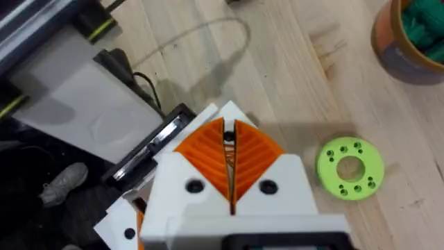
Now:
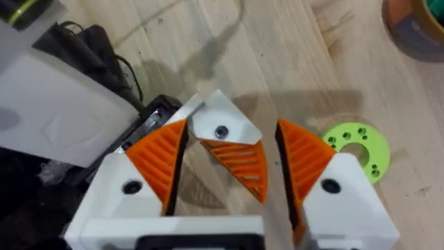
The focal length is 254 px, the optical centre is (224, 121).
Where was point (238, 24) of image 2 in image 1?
[244, 50]
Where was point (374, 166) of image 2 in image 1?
[370, 178]
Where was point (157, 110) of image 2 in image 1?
[178, 116]
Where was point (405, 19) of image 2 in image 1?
[390, 46]
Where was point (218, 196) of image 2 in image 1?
hidden
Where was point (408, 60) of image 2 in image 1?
[396, 82]
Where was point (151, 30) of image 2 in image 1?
[167, 54]
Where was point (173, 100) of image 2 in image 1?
[191, 109]
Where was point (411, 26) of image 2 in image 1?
[395, 52]
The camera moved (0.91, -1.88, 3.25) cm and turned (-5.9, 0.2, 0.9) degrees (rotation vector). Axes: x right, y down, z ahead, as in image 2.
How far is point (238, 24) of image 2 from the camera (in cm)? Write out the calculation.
Same point in image 1: (244, 50)
Lens distortion: small
Corrected for the turn = (244, 50) rotated by (5.9, -0.2, -0.9) degrees = (242, 21)
Disparity in x = 242 - 238 = 4 px, too small to triangulate
Depth by eye ≈ 35.6 cm
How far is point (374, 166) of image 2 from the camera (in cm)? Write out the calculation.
Same point in image 1: (370, 178)
Lens distortion: small
Corrected for the turn = (370, 178) rotated by (5.9, -0.2, -0.9) degrees = (367, 149)
Disparity in y = 149 - 166 = -17 px
Pixels from centre = 149 - 121 = 28 px
Depth = (focal length · move down - pixels from centre · move ahead) / disparity = (254 · (-1.88) - 28 · 3.25) / (-17) = (-477.52 - 91) / (-17) = -568.52 / (-17) = 33.4 cm
